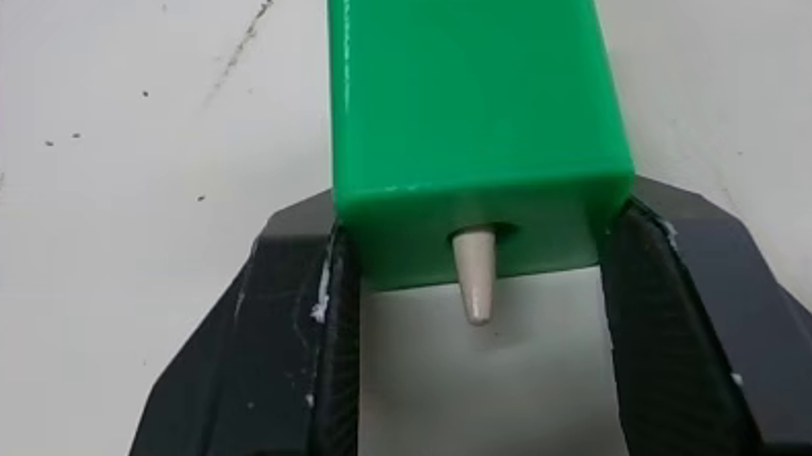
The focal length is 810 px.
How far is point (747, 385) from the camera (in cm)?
6.1
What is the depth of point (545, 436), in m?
0.092
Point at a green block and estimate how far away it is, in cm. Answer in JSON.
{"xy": [473, 101], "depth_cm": 8.2}
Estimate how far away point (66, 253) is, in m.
0.111
